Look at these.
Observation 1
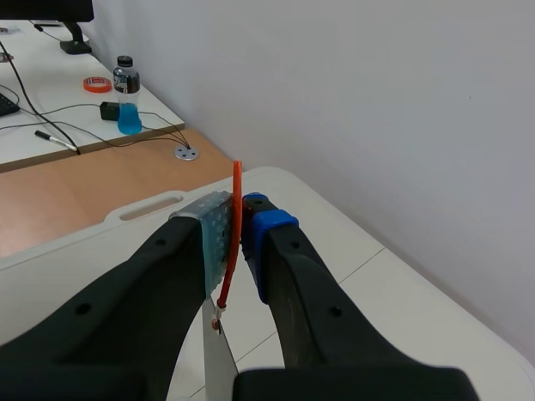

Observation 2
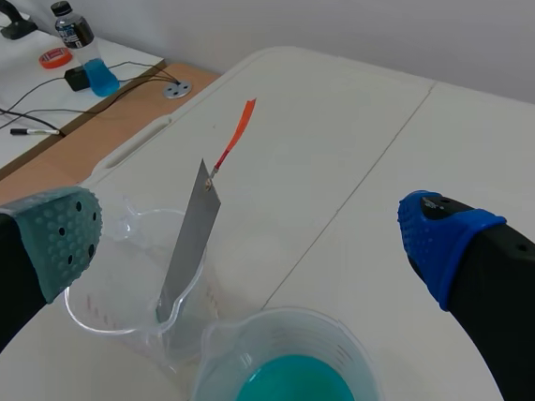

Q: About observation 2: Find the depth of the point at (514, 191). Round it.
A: About 13 in.
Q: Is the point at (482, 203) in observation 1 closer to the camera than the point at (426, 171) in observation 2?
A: No.
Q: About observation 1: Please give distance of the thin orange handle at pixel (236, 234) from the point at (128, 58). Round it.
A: About 37 in.
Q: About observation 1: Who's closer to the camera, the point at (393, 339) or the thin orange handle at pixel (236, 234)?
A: The thin orange handle at pixel (236, 234).
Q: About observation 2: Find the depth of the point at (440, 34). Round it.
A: About 21 in.
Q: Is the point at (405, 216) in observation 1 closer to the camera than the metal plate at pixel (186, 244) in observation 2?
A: No.
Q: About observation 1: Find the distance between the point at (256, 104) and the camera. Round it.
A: About 34 in.
